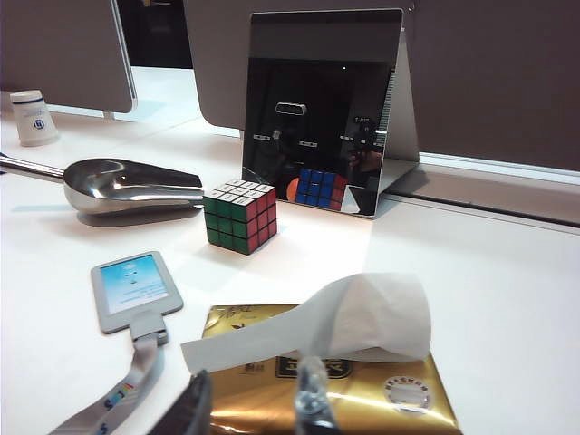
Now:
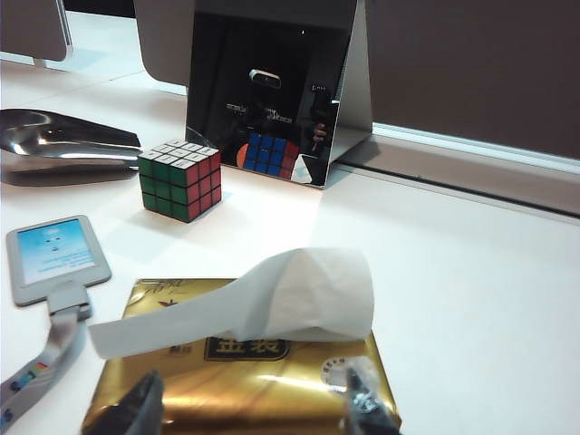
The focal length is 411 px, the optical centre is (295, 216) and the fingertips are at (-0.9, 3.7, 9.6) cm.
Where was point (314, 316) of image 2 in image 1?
[375, 337]
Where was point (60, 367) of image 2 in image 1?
[144, 388]
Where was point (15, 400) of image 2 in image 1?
[109, 415]
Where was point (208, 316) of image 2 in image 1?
[277, 337]
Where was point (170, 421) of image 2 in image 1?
[251, 431]
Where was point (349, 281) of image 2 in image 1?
[406, 303]
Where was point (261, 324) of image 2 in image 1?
[325, 345]
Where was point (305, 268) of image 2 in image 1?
[365, 292]
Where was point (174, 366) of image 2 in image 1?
[249, 382]
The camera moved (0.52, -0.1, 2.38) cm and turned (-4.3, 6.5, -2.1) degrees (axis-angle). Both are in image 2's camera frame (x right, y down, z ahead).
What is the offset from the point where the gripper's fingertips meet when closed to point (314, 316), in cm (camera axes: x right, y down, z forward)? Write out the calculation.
In image 1: (375, 337)
Lens distortion: small, but the point shifts too little to triangulate reliably
Depth by eye ≈ 19.8 cm
Right of the camera = (x - centre x) · depth / focal length = (314 - 295) · 19.8 / 411 = 0.9 cm
Down from the camera = (y - centre y) · depth / focal length = (316 - 216) · 19.8 / 411 = 4.8 cm
Offset = (right, down, depth) - fingertips = (0.9, 4.8, 19.8) - (-0.9, 3.7, 9.6) = (1.8, 1.1, 10.2) cm
If I closed now, would that point be between the fingertips? no
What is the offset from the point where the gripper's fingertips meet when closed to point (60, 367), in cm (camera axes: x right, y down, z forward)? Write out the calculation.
In image 1: (144, 388)
Lens distortion: small
Without the rotation = (144, 388) rotated by (4.3, -6.5, 2.1) degrees = (88, 354)
Disparity in x = 88 - 60 = 28 px
Pixels from centre = 88 - 295 = -207 px
Depth = (focal length · move right - pixels from centre · move ahead) / disparity = (411 · 0.52 - (-207) · 2.38) / 28 = (213.72 - (-492.66)) / 28 = 706.38 / 28 = 25.2 cm
Right of the camera = (x - centre x) · depth / focal length = (60 - 295) · 25.2 / 411 = -14.4 cm
Down from the camera = (y - centre y) · depth / focal length = (367 - 216) · 25.2 / 411 = 9.3 cm
Offset = (right, down, depth) - fingertips = (-14.4, 9.3, 25.2) - (-0.9, 3.7, 9.6) = (-13.5, 5.6, 15.6) cm
If I closed now, would that point be between the fingertips? no
